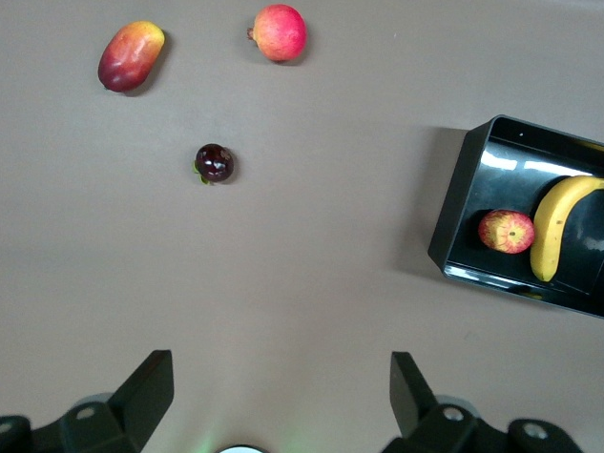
Which one's nearer, the apple at pixel (506, 232) or pixel (350, 311)? The apple at pixel (506, 232).
Camera-to-pixel (404, 317) range? Say it as you would aloud. Sixty-six centimetres.
Estimate the camera's range to pixel (199, 424). Say it as you would aloud. Seventy centimetres.
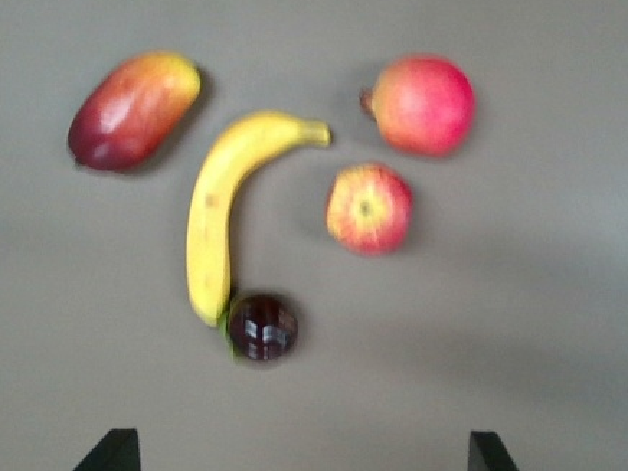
Which one's nearer, the pink fruit at pixel (421, 104) or pixel (195, 182)? The pink fruit at pixel (421, 104).
Camera-to-banana at pixel (222, 212) range? Say it as you would aloud. Forty-six centimetres.
Estimate the camera's range to pixel (215, 267). Say it as you would aloud. Forty-six centimetres.
